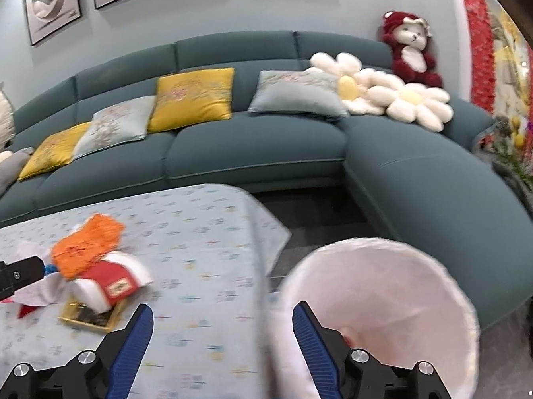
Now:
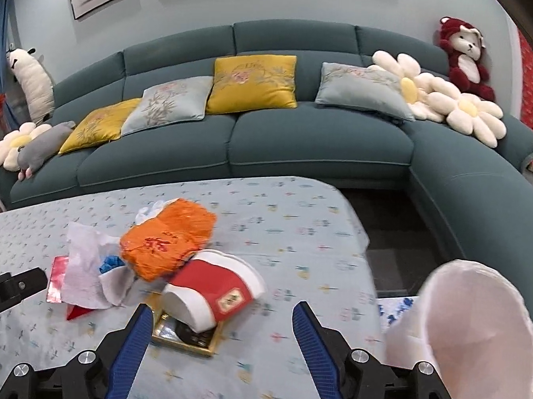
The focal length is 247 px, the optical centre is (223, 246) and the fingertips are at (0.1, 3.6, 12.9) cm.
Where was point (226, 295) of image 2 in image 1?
[115, 284]
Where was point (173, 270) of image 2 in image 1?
[86, 270]
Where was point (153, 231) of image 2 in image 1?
[75, 241]
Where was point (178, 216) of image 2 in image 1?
[95, 228]
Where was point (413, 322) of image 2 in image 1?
[280, 298]
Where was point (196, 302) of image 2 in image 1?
[92, 289]
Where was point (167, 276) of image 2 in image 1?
[81, 274]
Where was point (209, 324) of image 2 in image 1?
[104, 307]
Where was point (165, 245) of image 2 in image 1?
[82, 251]
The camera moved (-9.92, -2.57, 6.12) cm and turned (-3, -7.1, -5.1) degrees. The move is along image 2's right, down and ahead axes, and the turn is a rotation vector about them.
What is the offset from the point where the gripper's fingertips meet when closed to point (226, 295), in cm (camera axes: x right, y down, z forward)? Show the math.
Same point in image 1: (115, 284)
Lens distortion: too large to triangulate
Depth ≈ 22.6 cm
Right of the camera ≈ 0.4 cm
Down from the camera ≈ 4.6 cm
Offset = (right, down, depth) − fingertips = (0.4, 4.6, 22.6) − (0.1, 3.6, 12.9) = (0.3, 1.0, 9.7) cm
Between the fingers? no
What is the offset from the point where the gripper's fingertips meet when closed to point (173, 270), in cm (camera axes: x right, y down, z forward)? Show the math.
Same point in image 1: (86, 270)
Lens distortion: too large to triangulate
Depth ≈ 27.8 cm
Right of the camera ≈ -5.7 cm
Down from the camera ≈ 2.9 cm
Offset = (right, down, depth) − fingertips = (-5.7, 2.9, 27.8) − (0.1, 3.6, 12.9) = (-5.8, -0.7, 14.9) cm
Between the fingers? no
